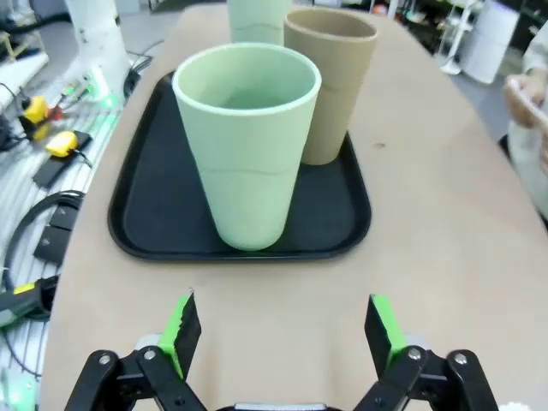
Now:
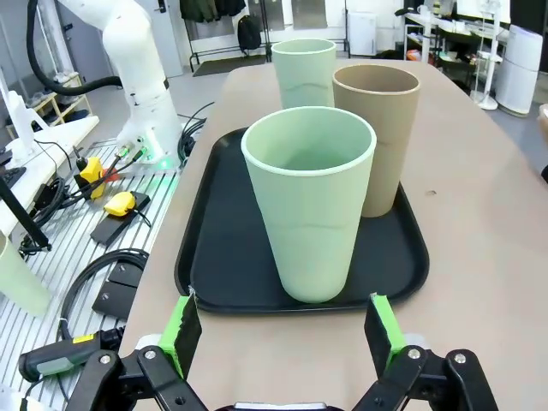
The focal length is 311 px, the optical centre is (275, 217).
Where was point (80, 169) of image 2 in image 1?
[24, 109]
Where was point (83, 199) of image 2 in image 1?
[27, 141]
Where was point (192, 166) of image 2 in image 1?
[133, 105]
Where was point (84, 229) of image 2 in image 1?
[26, 171]
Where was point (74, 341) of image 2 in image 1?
[17, 291]
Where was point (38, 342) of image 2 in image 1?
out of view
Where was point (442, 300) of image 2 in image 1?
[382, 256]
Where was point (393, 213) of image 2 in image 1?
[337, 163]
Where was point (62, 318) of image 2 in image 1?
[5, 268]
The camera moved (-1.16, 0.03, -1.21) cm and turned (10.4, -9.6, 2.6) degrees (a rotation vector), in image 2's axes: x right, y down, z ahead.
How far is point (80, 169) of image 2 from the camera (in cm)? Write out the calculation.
In image 1: (24, 109)
Lens distortion: too large to triangulate
Depth ≈ 65.1 cm
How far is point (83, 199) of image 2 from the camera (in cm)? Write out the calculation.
In image 1: (27, 141)
Lens distortion: too large to triangulate
Depth ≈ 70.0 cm
